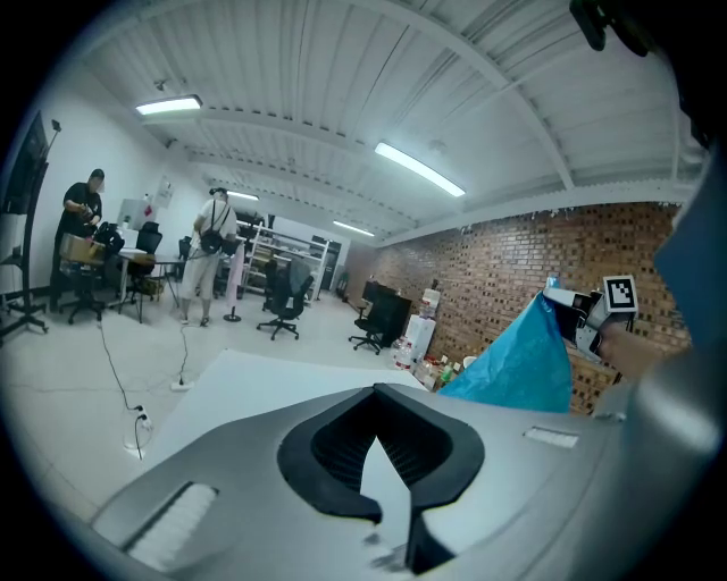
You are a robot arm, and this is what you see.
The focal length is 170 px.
**Question:** How far away from the viewer does the spot at <469, 303> sit?
**Answer:** 2.05m.

**Question:** the spot at <323, 316> or the spot at <307, 280> nearer to camera
**Answer:** The spot at <307, 280>.

**Question:** Say the depth of the spot at <245, 325>.
**Answer:** 2.26m.

**Question:** What's the depth to the spot at <485, 160>?
**Answer:** 1.43m.

**Question:** Along the viewing direction, how far away is the spot at <297, 276>?
**Answer:** 2.17m.

